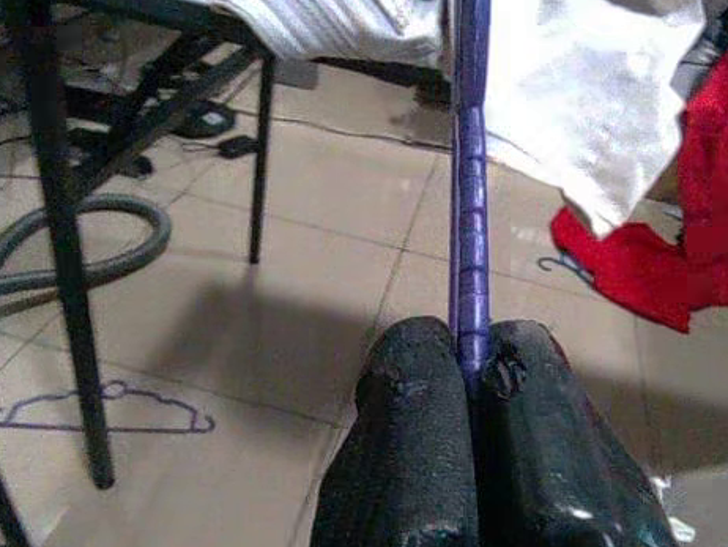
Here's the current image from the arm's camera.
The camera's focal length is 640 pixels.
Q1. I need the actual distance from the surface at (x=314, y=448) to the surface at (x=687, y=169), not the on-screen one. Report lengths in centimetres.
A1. roughly 76.7 cm

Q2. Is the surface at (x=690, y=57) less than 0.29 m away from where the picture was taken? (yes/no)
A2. no

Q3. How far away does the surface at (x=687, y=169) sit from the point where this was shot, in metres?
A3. roughly 0.453 m

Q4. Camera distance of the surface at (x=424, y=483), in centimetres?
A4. roughly 6.1 cm

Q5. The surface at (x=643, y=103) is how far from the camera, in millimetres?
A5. roughly 436 mm

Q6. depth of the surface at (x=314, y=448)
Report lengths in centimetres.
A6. roughly 104.8 cm

